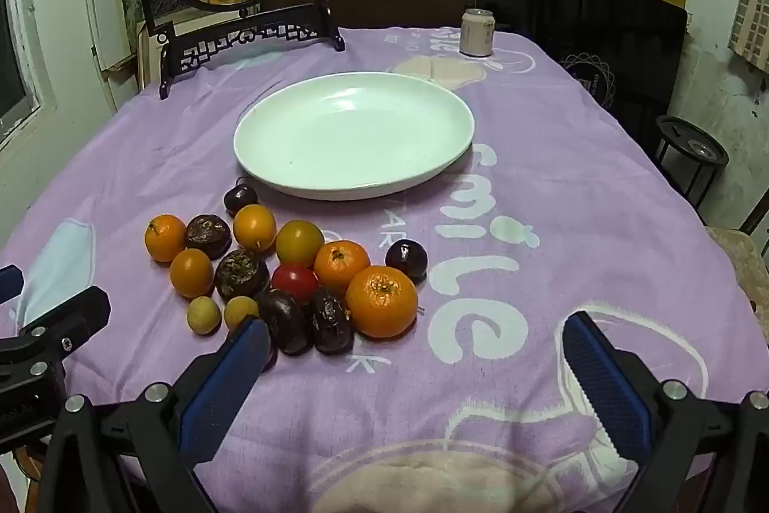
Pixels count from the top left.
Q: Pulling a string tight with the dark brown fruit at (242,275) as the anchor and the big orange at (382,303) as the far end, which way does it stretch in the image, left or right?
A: right
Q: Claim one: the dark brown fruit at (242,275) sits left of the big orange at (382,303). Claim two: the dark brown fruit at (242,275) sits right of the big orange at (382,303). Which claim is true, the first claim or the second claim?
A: the first claim
